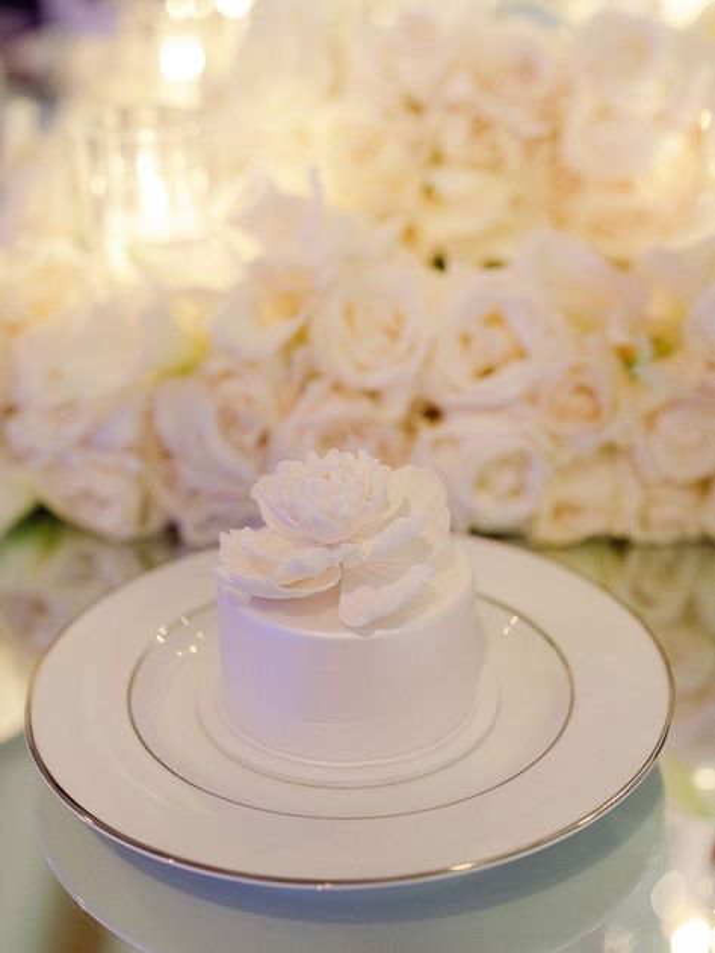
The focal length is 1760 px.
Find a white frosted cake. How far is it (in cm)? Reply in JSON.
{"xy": [349, 619], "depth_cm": 55.3}
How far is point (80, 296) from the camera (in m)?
0.770
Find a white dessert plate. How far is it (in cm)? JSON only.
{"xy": [354, 832], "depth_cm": 53.2}
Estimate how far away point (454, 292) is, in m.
0.729
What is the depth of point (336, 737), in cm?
56.7
